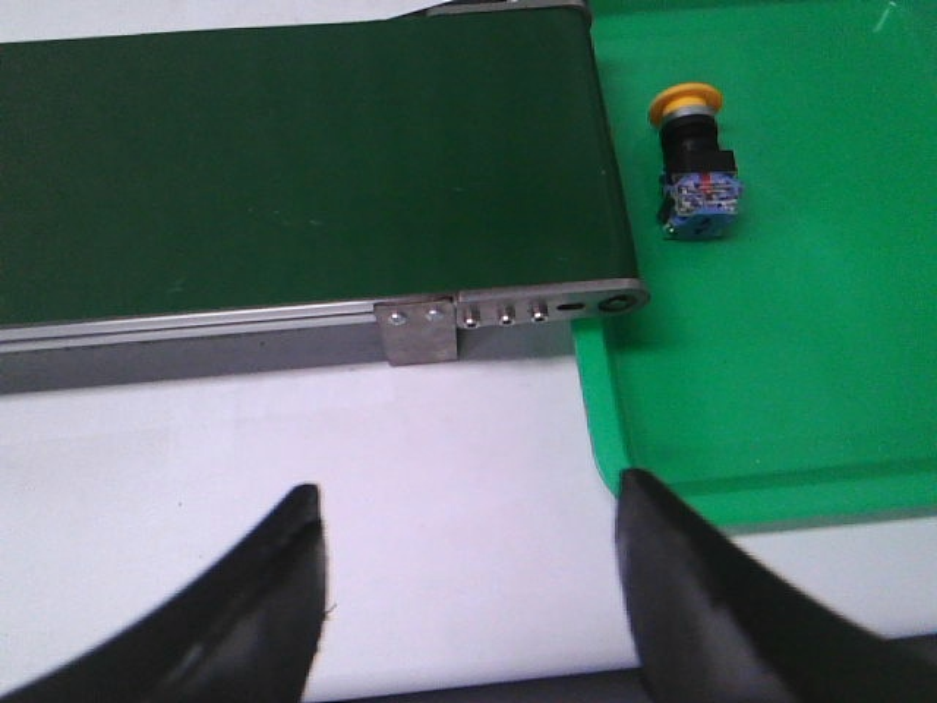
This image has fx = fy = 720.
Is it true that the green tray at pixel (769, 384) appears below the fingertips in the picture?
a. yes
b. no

b.

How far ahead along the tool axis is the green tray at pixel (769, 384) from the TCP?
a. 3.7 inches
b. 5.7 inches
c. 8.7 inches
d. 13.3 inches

c.

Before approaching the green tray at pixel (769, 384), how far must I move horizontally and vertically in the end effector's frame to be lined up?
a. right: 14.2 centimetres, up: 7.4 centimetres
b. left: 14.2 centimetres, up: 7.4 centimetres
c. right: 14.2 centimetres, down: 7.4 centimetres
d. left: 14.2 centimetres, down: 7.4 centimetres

c.

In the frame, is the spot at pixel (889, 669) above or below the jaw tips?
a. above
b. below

b.

